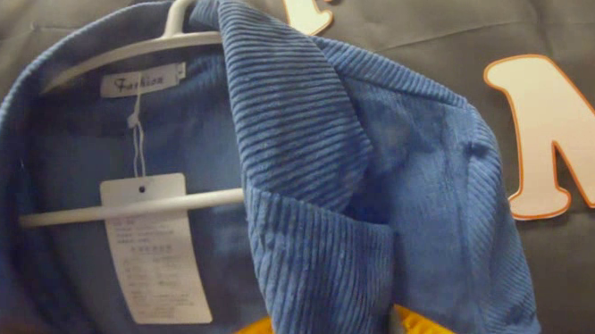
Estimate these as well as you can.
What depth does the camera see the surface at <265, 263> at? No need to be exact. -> 10 centimeters
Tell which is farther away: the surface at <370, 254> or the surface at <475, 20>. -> The surface at <475, 20>
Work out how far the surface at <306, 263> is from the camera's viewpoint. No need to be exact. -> 11 centimeters
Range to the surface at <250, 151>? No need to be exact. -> 11 centimeters
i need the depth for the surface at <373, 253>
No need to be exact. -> 13 centimeters
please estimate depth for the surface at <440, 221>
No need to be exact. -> 14 centimeters
